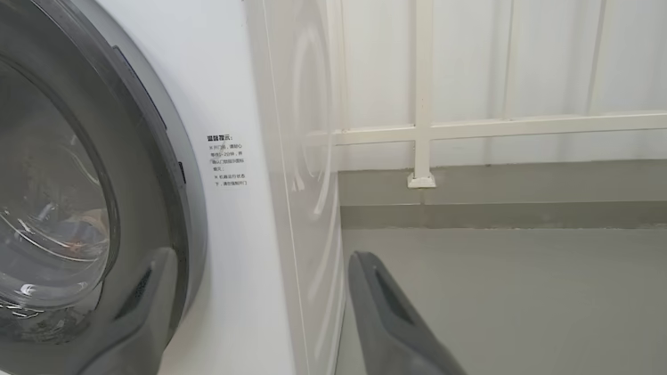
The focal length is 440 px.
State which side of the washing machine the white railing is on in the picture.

To its right

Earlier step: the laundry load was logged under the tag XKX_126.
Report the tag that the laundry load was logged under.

The laundry load was logged under the tag XKX_126.

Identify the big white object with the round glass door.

It is a front-loading washing machine.

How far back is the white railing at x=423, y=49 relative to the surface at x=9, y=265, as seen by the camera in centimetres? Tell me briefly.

Approximately 56.0 cm.

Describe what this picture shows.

A gripper's two grey fingers are in front of a white front-loading washing machine, with a white railing and a grey floor to the right.

